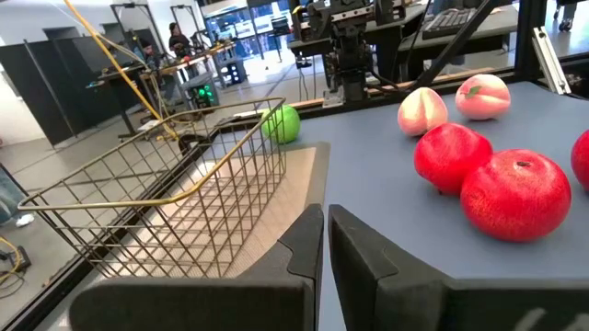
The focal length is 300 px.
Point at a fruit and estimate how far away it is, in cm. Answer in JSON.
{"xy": [453, 150], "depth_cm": 31.8}
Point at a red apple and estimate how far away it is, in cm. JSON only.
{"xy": [516, 188], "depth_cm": 23.7}
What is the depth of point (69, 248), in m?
2.03
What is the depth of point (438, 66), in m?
0.66
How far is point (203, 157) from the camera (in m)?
0.66
